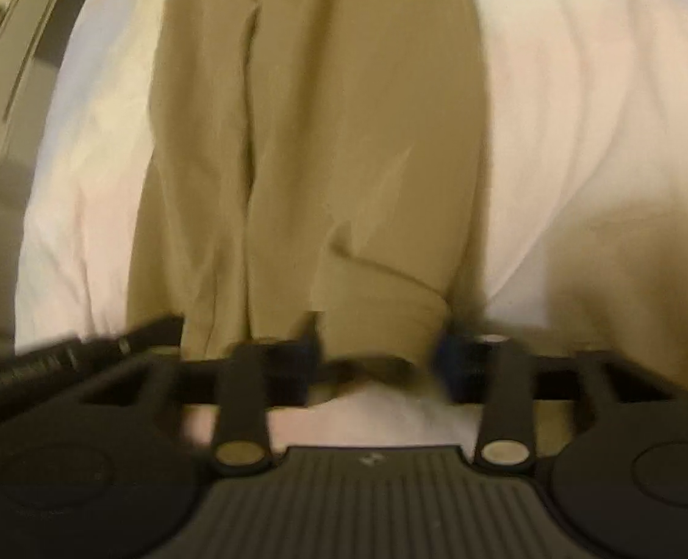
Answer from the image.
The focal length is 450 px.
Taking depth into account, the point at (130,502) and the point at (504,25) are 195 mm apart.
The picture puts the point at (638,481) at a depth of 51 mm.
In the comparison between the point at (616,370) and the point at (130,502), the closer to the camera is the point at (130,502).
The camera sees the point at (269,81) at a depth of 219 mm.
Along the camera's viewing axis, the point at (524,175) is 150 mm out.
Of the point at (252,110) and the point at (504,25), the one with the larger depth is the point at (252,110).
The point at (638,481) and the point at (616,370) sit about 31 mm from each other.
